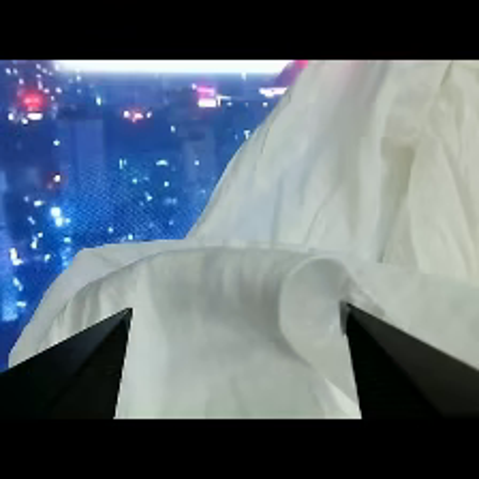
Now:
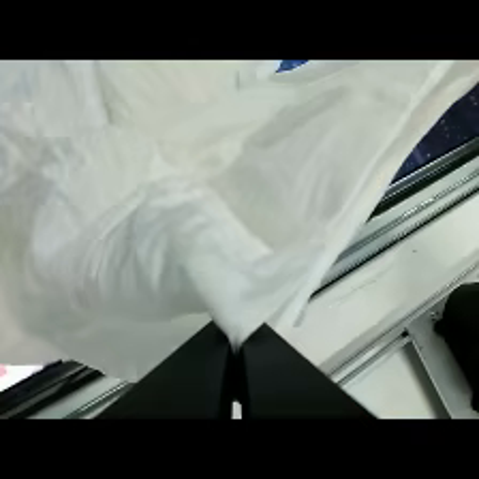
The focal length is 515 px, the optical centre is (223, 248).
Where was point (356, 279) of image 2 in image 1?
out of view
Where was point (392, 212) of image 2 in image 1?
out of view
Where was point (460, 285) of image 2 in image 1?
out of view
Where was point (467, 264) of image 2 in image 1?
out of view
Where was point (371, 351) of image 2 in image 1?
out of view
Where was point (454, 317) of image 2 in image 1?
out of view
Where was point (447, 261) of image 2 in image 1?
out of view
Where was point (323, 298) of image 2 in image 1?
out of view
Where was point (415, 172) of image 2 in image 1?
out of view
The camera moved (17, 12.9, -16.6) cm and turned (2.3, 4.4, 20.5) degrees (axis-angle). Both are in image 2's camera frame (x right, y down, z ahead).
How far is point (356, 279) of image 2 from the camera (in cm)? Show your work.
Same point in image 1: out of view, so can't triangulate
Estimated depth ~ 56.9 cm
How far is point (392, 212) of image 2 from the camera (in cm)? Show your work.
Same point in image 1: out of view, so can't triangulate
Estimated depth ~ 60.7 cm
